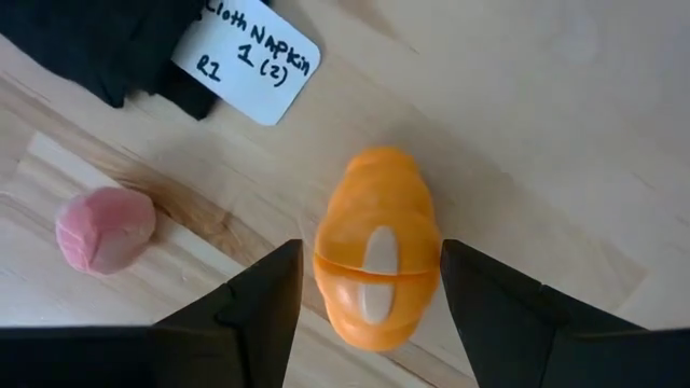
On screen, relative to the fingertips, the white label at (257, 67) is higher.
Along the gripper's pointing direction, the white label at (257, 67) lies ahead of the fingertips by 4cm.
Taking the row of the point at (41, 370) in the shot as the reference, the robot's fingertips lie above it.
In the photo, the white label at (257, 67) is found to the left of the gripper.
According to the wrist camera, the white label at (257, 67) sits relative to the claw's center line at 6cm up.
